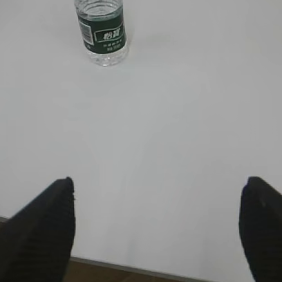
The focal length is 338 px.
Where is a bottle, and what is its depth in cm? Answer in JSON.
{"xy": [100, 16], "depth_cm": 41.2}
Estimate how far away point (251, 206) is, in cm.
10.6
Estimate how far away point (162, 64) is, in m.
0.480
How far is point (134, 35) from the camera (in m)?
0.517
